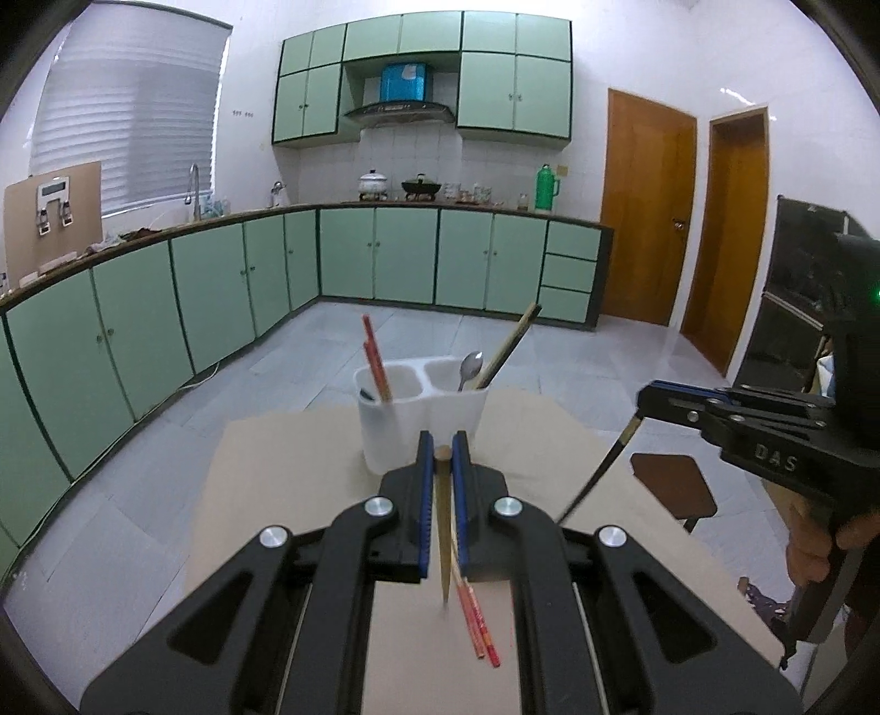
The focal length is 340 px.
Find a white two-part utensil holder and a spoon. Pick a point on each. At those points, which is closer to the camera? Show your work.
White two-part utensil holder: at (426, 400), depth ≈ 35.2 cm
Spoon: at (472, 363), depth ≈ 40.4 cm
Comparison: 35.2 < 40.4
Answer: white two-part utensil holder
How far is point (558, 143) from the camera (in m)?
1.981
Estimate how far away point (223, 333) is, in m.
1.514
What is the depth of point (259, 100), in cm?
177.6
